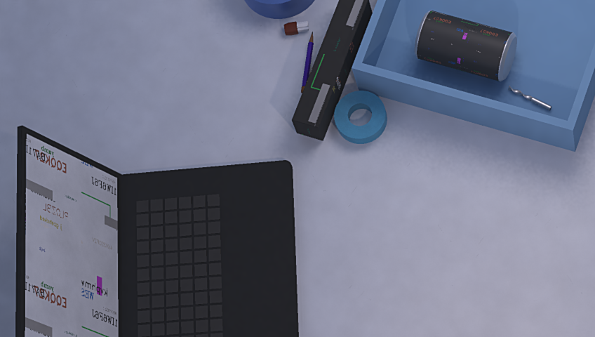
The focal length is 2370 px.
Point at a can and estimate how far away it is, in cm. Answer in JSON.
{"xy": [465, 45], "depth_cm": 306.7}
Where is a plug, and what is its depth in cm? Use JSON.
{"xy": [295, 27], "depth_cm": 317.3}
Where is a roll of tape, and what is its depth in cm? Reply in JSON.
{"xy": [354, 104], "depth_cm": 311.3}
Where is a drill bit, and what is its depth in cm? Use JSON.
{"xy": [531, 99], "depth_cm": 308.9}
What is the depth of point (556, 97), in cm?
309.2
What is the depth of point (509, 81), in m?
3.109
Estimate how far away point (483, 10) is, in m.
3.151
